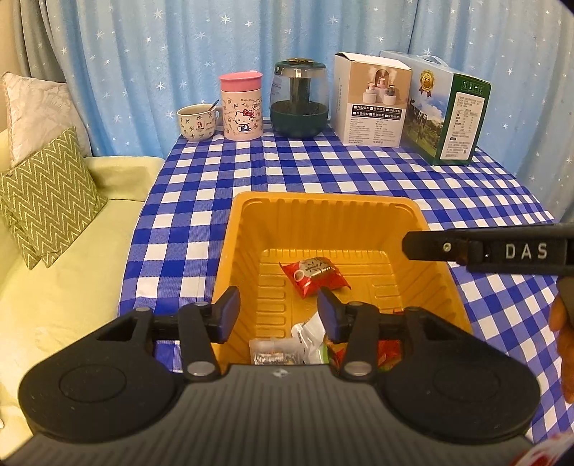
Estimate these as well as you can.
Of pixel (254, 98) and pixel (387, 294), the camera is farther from pixel (254, 98).
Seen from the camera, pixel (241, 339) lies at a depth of 21 cm.
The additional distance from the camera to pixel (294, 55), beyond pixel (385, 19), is 18 cm.
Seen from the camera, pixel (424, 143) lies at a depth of 49 cm.
